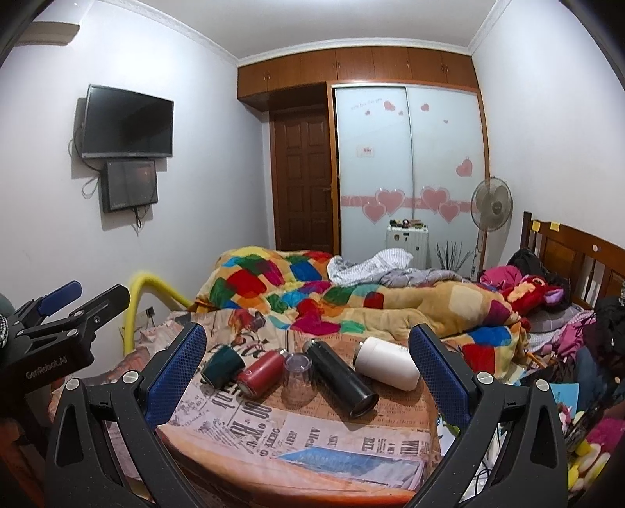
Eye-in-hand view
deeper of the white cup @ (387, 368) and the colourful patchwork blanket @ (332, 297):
colourful patchwork blanket
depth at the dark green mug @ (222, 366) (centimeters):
46
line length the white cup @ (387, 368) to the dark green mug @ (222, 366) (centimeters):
34
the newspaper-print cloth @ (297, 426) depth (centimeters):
36
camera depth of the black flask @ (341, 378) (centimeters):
40
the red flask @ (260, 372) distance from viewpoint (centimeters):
44
